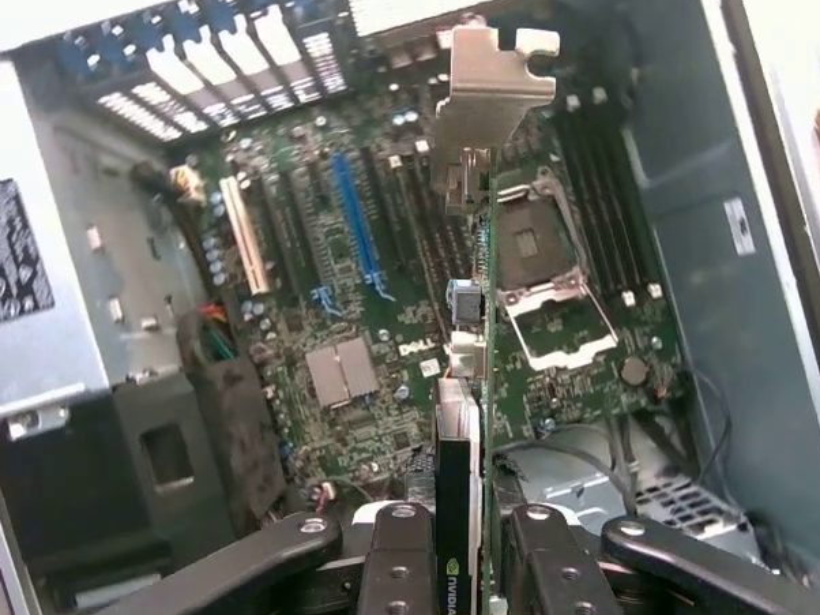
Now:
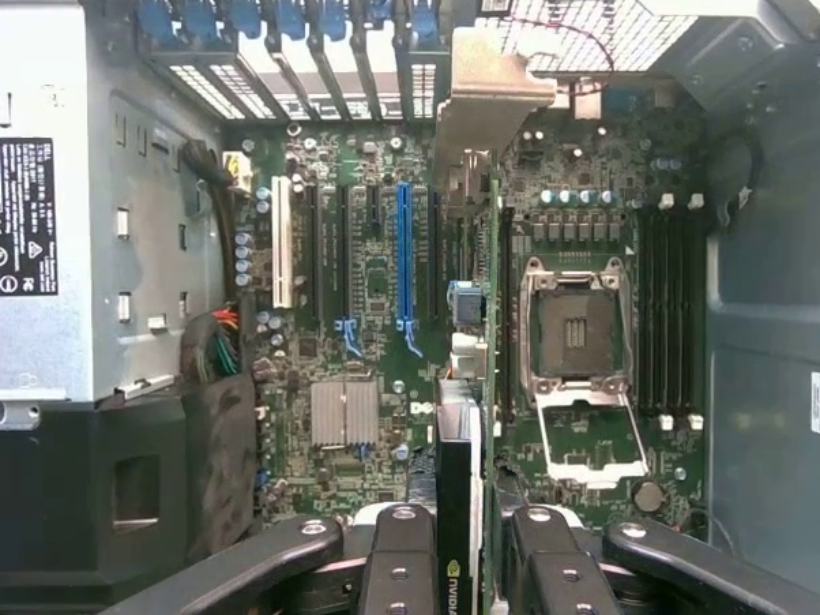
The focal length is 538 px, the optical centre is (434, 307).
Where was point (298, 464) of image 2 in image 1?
[315, 429]
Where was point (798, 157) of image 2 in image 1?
[661, 23]
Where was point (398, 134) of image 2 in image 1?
[321, 112]
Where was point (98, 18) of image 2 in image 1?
[27, 69]
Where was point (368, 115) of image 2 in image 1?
[289, 103]
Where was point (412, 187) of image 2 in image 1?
[346, 156]
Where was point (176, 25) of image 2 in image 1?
[94, 58]
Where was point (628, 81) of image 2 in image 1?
[506, 5]
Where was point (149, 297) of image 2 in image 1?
[136, 300]
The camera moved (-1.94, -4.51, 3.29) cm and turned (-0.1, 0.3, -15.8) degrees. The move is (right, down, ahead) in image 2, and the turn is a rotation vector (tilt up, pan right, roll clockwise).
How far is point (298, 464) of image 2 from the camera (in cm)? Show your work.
Same point in image 1: (315, 429)
Lens distortion: small
With the camera's turn undone = (315, 429) rotated by (0.1, -0.3, 15.8) degrees = (283, 391)
Shift in y = 391 - 464 = -73 px
Pixels from centre = 391 - 307 = 84 px
Depth = (focal length · move down - pixels from centre · move ahead) / shift = (538 · (-4.51) - 84 · 3.29) / (-73) = (-2426.38 - 276.36) / (-73) = -2702.74 / (-73) = 37.0 cm
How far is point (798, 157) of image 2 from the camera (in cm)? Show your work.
Same point in image 1: (661, 23)
Lens distortion: small
With the camera's turn undone = (661, 23) rotated by (0.1, -0.3, 15.8) degrees = (727, 95)
Shift in x = 727 - 798 = -71 px
Pixels from centre = 727 - 434 = 293 px
Depth = (focal length · move right - pixels from centre · move ahead) / shift = (538 · (-1.94) - 293 · 3.29) / (-71) = (-1043.72 - 963.97) / (-71) = -2007.69 / (-71) = 28.3 cm
